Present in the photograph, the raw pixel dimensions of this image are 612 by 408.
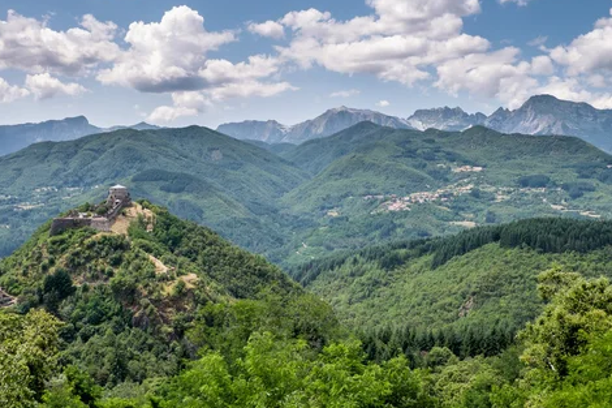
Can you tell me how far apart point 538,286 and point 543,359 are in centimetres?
1069

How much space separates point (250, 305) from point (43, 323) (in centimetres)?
2272

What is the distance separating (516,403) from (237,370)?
2194 cm

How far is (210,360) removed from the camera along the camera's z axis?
3118cm

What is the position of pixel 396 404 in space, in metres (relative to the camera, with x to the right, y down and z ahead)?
(4.65, 10.38, 24.68)

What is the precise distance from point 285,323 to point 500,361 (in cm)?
3730

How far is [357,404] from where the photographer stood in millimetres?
21716

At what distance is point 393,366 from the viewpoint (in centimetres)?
2713

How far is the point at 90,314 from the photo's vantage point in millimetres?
78558

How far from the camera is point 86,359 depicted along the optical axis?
6787cm

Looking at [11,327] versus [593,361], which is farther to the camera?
[11,327]

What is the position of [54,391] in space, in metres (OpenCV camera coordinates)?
(-19.15, 14.20, 34.85)

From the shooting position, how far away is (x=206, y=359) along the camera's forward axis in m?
31.8

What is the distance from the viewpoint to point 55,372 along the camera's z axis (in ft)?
125

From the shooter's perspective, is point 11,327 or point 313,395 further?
point 11,327

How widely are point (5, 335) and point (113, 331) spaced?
4030 cm

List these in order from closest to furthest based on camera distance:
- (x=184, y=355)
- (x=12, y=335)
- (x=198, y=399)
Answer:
(x=198, y=399)
(x=12, y=335)
(x=184, y=355)

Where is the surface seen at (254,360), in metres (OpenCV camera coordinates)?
(-3.26, 9.73, 29.16)

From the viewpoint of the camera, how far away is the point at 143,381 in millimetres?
64754

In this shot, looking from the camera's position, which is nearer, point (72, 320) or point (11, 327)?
point (11, 327)

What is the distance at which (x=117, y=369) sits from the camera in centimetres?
6802

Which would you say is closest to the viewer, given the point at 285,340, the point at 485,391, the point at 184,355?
the point at 285,340

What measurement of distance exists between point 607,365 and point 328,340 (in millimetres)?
49686
